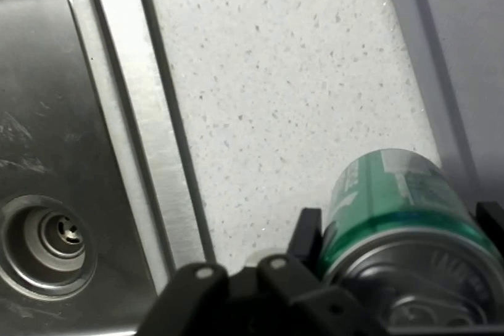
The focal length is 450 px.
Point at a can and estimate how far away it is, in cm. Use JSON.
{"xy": [411, 255], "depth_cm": 12.2}
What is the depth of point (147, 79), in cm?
28.1
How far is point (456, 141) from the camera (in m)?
0.281
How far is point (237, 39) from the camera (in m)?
0.273
